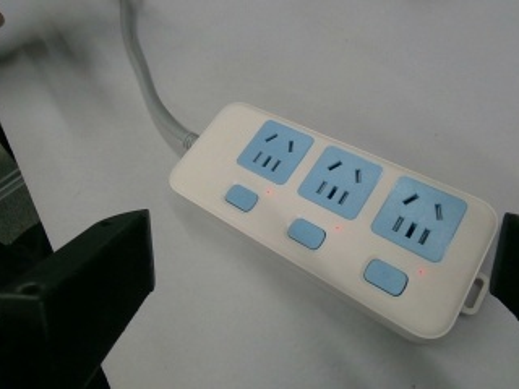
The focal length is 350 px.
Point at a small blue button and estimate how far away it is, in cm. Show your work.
Pixel: (305, 232)
Endpoints: (290, 225), (322, 241)
Size in pixels = sqrt((322 - 290)**2 + (241 - 225)**2) = 36 px
True size ~ 1.8 cm
Distance from the camera = focal length * true size / size in pixels = 350 * 1.8 / 36 = 17.5 cm
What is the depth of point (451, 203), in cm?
16.4
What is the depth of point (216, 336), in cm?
18.9
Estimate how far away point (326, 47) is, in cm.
26.7
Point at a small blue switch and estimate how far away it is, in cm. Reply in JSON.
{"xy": [240, 196], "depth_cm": 19.1}
